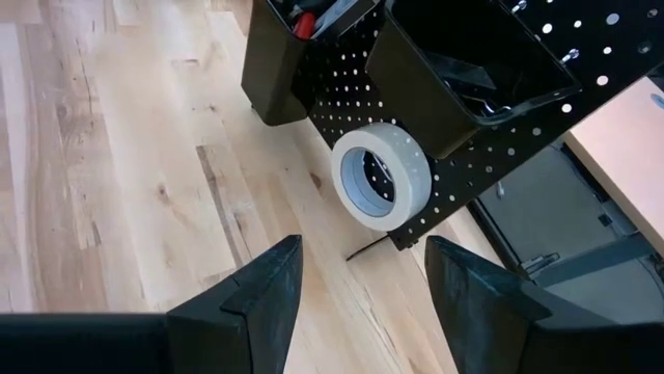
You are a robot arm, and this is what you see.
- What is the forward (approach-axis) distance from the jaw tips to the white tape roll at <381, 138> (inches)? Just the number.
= 9.5
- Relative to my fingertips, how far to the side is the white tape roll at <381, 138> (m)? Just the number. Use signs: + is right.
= 0.037
